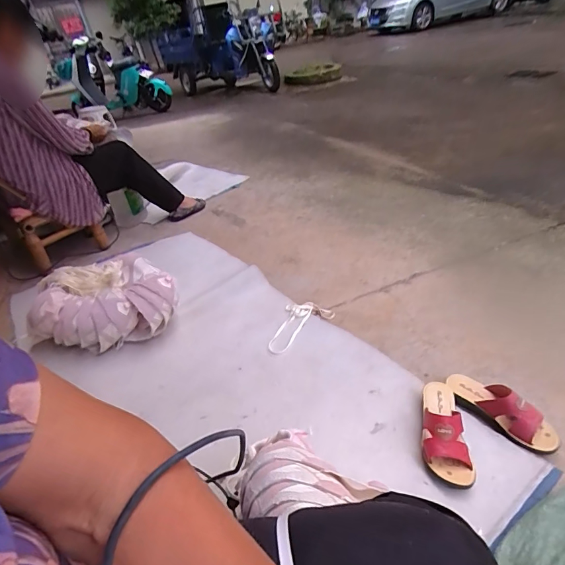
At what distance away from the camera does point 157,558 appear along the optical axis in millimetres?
204

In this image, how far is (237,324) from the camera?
4.018 ft

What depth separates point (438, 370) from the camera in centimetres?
97.3

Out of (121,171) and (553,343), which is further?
(121,171)

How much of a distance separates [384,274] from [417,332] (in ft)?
1.047

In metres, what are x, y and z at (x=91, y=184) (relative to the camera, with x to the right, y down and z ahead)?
(-0.756, -0.387, 1.552)

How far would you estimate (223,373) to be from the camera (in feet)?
3.391

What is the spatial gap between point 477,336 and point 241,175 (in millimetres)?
1672

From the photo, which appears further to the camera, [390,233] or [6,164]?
[390,233]

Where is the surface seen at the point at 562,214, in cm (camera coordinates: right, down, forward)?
(114.5, -28.0, 160.0)

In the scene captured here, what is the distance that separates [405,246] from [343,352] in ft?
2.103

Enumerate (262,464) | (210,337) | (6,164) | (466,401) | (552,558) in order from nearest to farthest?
(262,464)
(552,558)
(466,401)
(210,337)
(6,164)

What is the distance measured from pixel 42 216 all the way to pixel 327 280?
1.076m

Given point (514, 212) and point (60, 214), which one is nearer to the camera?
point (60, 214)

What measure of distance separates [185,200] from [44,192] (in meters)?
0.650

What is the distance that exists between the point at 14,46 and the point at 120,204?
67.7cm

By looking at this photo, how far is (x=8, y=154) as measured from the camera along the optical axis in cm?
132.9

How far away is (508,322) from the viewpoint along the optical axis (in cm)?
106.3

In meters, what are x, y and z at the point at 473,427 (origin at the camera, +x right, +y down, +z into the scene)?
(0.405, 0.308, 0.831)

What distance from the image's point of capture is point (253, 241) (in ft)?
5.604

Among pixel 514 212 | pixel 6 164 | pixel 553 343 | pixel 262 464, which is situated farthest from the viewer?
pixel 514 212

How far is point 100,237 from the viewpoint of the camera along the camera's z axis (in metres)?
1.700

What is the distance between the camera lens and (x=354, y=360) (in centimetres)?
102.9
